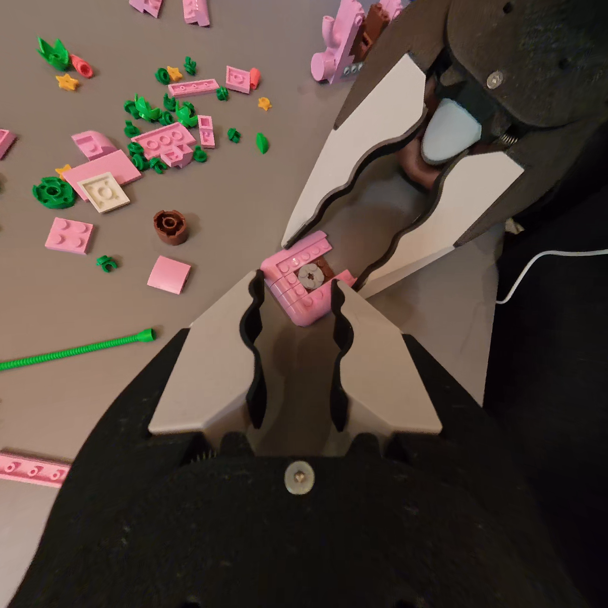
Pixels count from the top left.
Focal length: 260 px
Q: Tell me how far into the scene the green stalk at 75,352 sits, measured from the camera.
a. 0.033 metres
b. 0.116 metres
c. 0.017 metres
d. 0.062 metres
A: b
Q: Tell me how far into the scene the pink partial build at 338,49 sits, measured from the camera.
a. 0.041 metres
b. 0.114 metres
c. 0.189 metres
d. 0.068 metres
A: c
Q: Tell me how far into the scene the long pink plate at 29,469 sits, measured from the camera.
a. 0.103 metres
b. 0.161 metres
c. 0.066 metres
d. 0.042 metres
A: a
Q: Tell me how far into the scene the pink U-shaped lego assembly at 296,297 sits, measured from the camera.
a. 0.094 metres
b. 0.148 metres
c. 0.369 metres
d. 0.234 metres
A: b
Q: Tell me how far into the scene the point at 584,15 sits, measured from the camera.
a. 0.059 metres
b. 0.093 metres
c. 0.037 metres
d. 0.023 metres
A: b
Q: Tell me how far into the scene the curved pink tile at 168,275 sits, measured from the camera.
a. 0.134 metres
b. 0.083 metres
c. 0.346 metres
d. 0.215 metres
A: a
